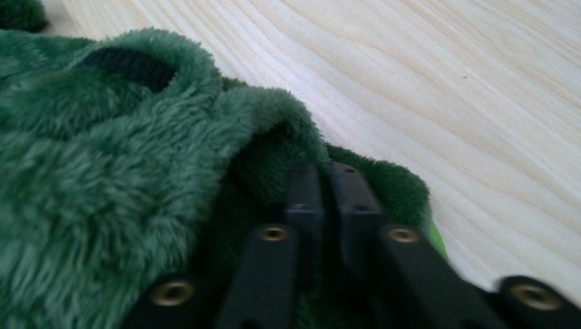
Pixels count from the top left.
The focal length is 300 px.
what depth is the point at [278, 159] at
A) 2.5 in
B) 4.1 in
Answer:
B
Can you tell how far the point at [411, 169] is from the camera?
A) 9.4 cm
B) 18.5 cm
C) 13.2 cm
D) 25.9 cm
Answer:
C
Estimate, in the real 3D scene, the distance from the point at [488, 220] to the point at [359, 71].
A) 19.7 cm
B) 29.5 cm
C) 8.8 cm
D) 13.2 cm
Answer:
C
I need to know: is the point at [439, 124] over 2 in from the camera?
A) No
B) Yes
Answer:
B
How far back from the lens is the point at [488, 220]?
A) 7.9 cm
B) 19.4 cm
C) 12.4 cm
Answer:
C
